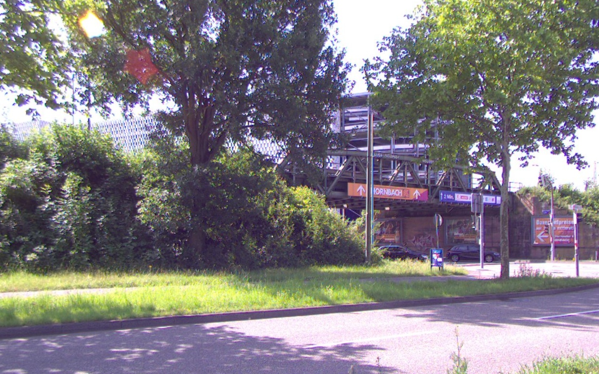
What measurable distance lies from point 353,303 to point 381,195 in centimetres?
3007

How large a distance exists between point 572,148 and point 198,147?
53.3ft

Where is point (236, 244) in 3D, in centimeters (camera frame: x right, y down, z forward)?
(-314, 275, 2323)

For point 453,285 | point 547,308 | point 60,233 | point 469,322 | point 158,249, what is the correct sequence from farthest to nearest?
point 158,249 → point 60,233 → point 453,285 → point 547,308 → point 469,322

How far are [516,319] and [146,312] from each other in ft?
23.7

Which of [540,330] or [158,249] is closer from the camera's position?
[540,330]

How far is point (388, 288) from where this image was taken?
12.9m

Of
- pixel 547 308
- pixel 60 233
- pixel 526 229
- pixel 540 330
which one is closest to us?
pixel 540 330

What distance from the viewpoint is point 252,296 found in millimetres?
10690

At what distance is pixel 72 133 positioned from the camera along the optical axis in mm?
23332

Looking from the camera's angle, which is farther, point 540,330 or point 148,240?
point 148,240

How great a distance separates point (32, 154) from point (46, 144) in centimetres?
84

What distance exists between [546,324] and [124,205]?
19102mm

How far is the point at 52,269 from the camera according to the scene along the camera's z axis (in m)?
18.4

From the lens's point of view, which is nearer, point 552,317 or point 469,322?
point 469,322

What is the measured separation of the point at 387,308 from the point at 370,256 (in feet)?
52.1

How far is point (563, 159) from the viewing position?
820 inches

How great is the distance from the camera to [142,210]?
24220 mm

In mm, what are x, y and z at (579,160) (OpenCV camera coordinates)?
(11512, -998, 20335)

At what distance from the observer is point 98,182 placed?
22.7 m

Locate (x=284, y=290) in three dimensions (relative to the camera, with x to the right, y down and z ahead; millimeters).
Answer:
(-381, 2410, 11348)

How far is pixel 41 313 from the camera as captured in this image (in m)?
7.93

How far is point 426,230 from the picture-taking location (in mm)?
52337
